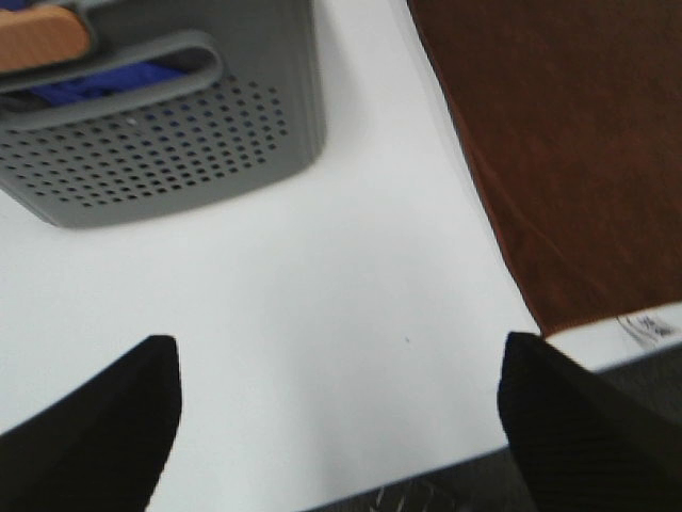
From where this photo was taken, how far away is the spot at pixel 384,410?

0.329 metres

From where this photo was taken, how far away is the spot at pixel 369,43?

0.467 metres

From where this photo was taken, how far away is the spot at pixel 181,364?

0.351 metres

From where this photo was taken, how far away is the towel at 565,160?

0.401 metres

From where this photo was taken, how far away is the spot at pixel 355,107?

0.437 metres

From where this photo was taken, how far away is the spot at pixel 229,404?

0.337 metres

